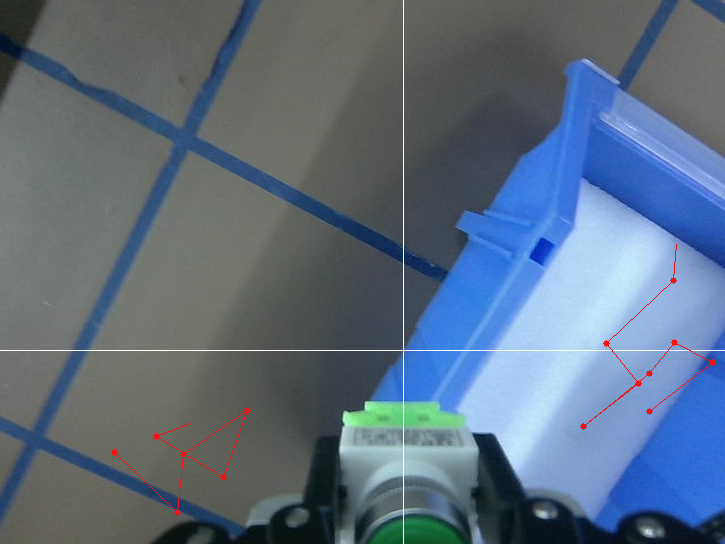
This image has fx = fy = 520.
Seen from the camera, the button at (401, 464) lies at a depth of 14.4cm.
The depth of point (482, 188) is 35.4cm.
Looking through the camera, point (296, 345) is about 36.7cm away.
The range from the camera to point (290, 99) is 33.8cm.
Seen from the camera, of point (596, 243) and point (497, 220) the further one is point (596, 243).
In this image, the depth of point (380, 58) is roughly 33.6cm.
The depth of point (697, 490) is 33.3cm.
